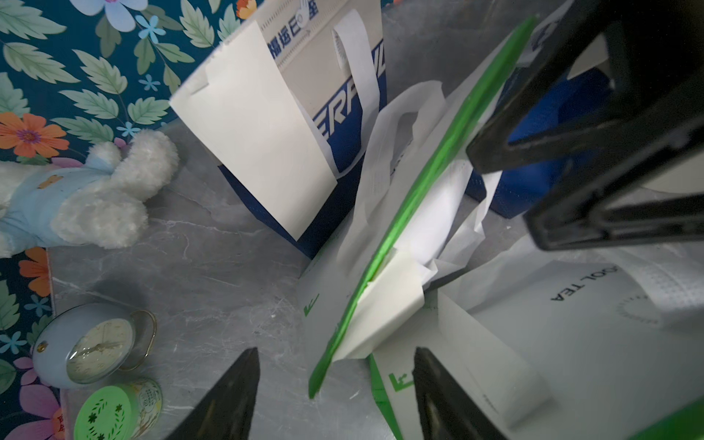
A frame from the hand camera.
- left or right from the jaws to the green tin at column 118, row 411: left
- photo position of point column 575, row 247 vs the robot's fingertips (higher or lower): higher
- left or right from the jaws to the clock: left
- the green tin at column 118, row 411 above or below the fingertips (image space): below
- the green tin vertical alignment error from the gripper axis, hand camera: down: 22.6cm
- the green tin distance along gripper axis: 10.0cm
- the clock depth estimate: 29.1cm
